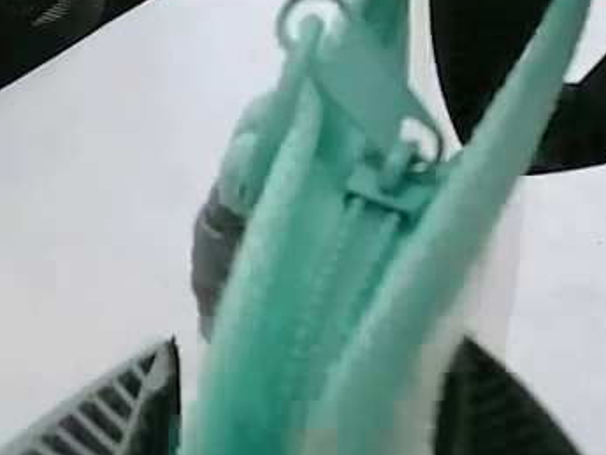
In terms of distance from the camera, does the surface at (x=20, y=32) exceed the surface at (x=185, y=306)? Answer yes or no.
=> yes
Does the gap between the lens and the surface at (x=136, y=287) exceed 20 cm? Answer yes or no.
=> yes
Between the surface at (x=587, y=345) and the surface at (x=123, y=229), what's the distance?
=> 21.4 cm
Please identify which of the surface at (x=587, y=345) and the surface at (x=180, y=209) is nearest the camera.
=> the surface at (x=587, y=345)
